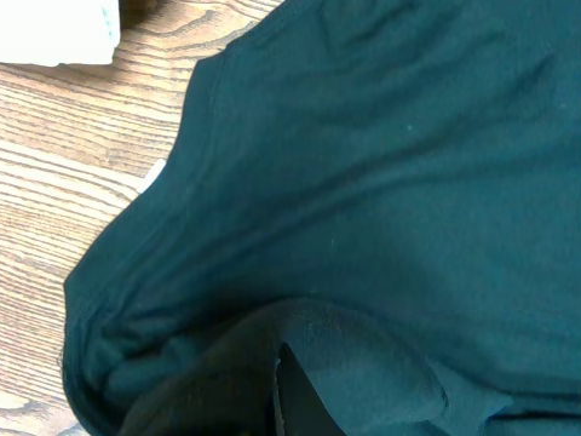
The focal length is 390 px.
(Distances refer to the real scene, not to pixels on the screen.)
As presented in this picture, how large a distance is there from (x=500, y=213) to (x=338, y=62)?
0.467ft

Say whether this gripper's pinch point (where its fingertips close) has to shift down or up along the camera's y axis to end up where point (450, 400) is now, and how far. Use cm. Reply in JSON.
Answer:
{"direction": "down", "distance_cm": 8.0}

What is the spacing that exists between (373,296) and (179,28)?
0.715 ft

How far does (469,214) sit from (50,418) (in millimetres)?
304

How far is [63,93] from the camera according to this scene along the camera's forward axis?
25.5 cm

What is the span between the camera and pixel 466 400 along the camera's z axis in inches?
9.87

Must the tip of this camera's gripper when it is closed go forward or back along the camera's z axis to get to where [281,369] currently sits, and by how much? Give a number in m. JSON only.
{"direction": "back", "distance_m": 0.019}

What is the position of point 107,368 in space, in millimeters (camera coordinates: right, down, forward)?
(-118, 97, 244)

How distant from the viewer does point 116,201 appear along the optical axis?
0.834 feet

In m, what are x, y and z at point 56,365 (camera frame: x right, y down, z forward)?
(-0.155, 0.098, 0.249)

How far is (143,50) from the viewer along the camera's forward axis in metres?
0.258

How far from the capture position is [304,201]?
253mm

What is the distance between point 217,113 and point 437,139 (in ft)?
0.469

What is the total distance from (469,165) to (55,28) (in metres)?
0.257

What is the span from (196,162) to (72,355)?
14.8 cm

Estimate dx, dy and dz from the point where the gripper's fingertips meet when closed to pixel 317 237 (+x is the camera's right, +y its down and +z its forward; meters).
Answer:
(0.024, -0.021, 0.159)

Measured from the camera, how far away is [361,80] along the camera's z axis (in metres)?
0.258

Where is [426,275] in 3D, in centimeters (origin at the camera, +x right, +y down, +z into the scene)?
(8.5, 3.6, 25.3)

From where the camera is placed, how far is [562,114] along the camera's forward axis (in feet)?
0.859

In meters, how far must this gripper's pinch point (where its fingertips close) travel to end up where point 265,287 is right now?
0.159

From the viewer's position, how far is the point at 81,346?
243mm

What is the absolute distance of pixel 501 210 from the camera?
25.8 centimetres
